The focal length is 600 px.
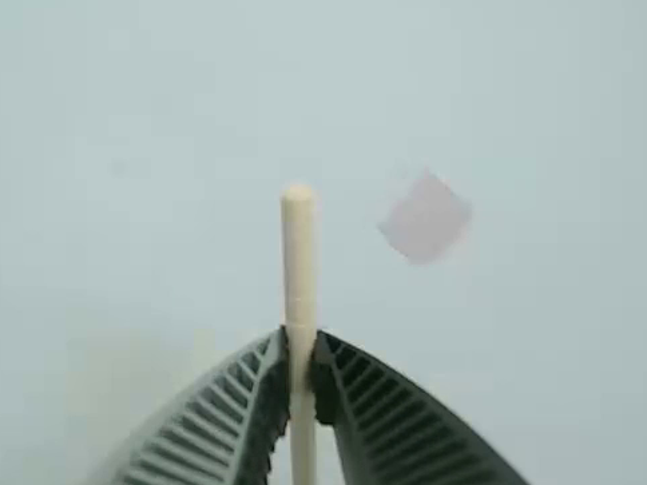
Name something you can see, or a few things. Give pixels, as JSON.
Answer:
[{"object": "single wooden chopstick", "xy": [300, 258]}]

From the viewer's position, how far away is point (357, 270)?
43.1 centimetres

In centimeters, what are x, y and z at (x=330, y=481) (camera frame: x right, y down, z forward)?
(0.6, 19.7, 49.7)

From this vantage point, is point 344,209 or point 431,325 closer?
point 344,209

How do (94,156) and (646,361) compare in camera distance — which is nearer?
(94,156)

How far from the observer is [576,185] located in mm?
453

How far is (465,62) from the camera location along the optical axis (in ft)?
1.296

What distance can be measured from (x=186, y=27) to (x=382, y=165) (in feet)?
0.489

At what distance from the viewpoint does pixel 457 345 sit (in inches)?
19.01

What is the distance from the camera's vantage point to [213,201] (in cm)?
38.5

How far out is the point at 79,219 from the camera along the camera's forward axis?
36.9cm

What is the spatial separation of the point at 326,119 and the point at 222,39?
79 millimetres

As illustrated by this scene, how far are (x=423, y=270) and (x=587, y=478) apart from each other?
1.036 ft

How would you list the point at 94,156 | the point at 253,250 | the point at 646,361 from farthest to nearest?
the point at 646,361 → the point at 253,250 → the point at 94,156

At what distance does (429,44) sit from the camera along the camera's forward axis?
1.261 ft

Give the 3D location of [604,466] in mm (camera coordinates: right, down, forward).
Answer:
(277, 221, 588)

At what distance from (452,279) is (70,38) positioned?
30.0 centimetres

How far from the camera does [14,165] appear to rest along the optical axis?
1.143 feet
